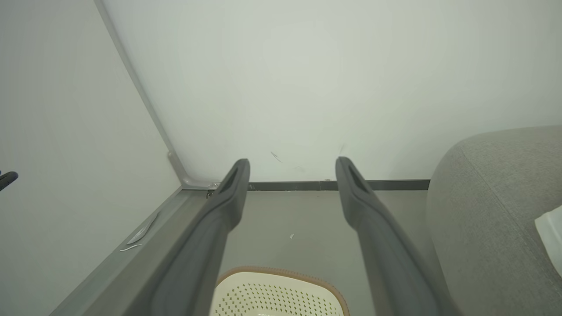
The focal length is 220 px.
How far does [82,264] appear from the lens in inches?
24.38

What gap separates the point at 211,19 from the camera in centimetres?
62.2

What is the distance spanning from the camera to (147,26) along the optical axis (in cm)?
68.6

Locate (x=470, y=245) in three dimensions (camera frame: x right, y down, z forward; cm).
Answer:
(27.2, 12.6, 30.0)

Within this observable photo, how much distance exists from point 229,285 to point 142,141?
2.124 feet

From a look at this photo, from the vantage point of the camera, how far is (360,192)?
0.277 feet

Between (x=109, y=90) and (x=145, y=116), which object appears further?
(x=145, y=116)

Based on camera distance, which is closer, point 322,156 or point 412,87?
point 412,87

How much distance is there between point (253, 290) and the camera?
0.493 m

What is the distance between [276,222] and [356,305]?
35.1cm

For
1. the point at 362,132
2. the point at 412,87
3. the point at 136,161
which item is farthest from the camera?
the point at 136,161

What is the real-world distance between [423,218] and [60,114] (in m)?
1.098

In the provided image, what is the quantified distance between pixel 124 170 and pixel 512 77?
117.3 centimetres

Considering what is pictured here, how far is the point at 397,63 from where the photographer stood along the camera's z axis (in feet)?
1.831

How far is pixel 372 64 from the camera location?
1.890 feet

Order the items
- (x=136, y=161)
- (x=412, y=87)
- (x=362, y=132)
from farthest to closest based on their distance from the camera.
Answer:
(x=136, y=161), (x=362, y=132), (x=412, y=87)

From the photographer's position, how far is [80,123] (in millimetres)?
637

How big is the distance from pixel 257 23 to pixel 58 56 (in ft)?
1.887

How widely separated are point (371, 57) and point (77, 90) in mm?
857

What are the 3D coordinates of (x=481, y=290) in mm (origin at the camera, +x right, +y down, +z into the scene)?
(258, 171, 264)

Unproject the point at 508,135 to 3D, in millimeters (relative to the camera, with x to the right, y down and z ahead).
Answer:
(388, -37, 353)

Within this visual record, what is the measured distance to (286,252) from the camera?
658 millimetres
